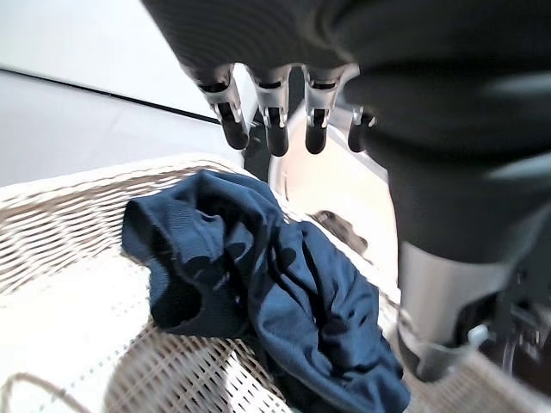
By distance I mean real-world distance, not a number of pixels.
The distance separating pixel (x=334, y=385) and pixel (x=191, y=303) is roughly 0.127 m.
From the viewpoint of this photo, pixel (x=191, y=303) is 0.226 m away.
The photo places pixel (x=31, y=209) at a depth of 0.186 m.
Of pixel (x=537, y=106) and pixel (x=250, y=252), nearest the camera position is pixel (x=537, y=106).
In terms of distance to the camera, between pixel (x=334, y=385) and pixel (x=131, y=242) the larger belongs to pixel (x=131, y=242).
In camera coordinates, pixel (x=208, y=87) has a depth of 0.116 m.
